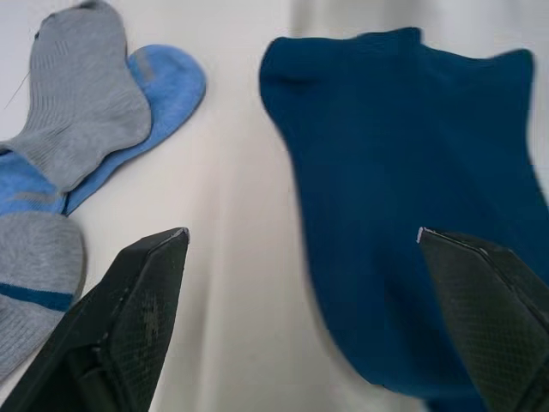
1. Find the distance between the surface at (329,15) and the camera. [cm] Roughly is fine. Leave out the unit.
24
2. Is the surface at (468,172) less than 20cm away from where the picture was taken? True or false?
True
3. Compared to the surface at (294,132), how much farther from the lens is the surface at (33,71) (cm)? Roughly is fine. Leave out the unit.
7
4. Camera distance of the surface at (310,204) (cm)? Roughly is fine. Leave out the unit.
16
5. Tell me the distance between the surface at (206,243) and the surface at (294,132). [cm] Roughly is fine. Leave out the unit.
8
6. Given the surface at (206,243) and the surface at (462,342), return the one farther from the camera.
surface at (206,243)
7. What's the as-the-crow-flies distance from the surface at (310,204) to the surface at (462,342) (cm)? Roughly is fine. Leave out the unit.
9
